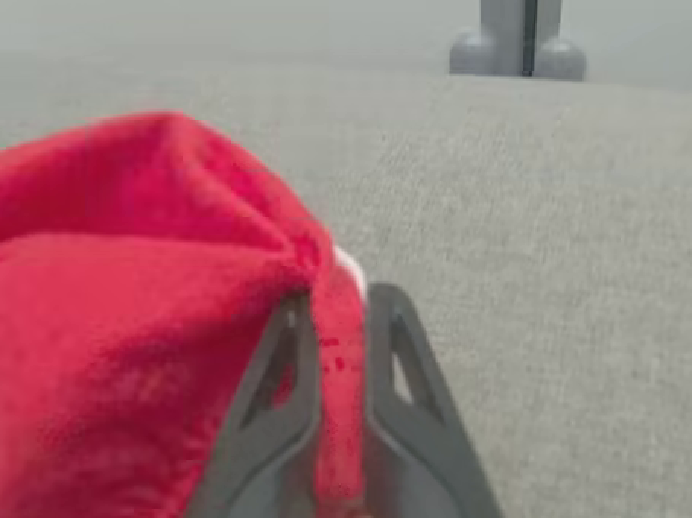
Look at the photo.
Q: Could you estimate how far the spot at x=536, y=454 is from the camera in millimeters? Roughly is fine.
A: 161 millimeters
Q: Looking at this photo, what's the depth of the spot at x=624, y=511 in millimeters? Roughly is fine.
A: 150 millimeters
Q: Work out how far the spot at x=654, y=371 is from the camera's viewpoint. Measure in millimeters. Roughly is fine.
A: 176 millimeters
